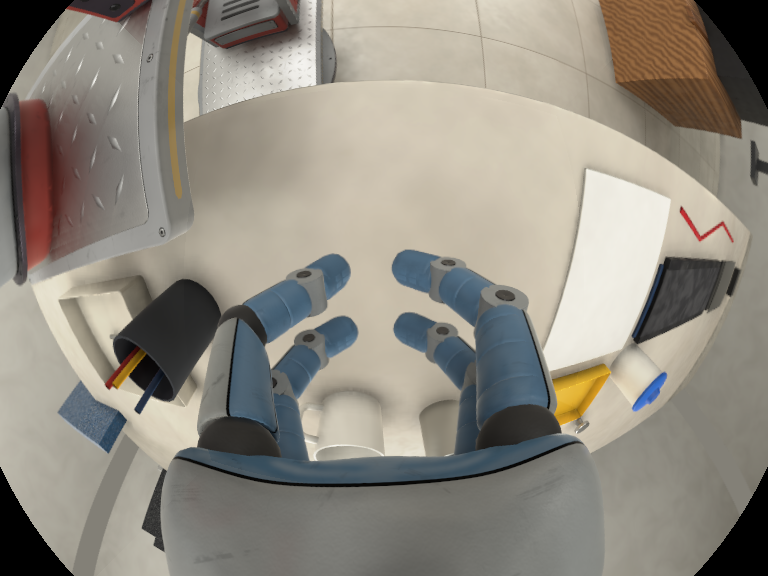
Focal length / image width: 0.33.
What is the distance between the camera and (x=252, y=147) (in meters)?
0.19

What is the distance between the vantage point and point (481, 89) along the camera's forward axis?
0.18 metres

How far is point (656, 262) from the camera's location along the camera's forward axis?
270 mm

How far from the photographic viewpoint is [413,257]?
116mm

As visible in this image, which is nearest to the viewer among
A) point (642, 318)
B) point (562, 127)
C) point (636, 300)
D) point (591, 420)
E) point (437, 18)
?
point (562, 127)

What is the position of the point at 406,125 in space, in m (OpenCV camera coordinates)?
(0.020, -0.145, 0.196)

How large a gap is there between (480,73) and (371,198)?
100.0 cm

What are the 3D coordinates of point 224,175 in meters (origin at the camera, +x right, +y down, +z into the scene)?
(-0.159, -0.112, 0.202)

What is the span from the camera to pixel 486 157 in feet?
0.69

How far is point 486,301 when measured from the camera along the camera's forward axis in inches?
3.08

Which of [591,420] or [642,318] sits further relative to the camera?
[591,420]

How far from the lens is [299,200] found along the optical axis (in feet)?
0.73

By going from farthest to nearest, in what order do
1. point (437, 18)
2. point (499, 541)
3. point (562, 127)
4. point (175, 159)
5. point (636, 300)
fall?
point (437, 18) > point (636, 300) > point (562, 127) > point (175, 159) > point (499, 541)

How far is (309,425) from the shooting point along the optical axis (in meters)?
0.39

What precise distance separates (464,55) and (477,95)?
922 millimetres

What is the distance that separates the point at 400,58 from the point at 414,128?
2.882 feet

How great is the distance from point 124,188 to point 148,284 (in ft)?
0.85

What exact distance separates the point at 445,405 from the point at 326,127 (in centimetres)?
39.4

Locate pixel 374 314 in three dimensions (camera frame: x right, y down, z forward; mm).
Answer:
(-11, 30, 285)

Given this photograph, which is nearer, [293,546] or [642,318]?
[293,546]

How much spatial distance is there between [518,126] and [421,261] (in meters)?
0.21

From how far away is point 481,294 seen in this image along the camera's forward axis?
0.08 metres

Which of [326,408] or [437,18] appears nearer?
[326,408]
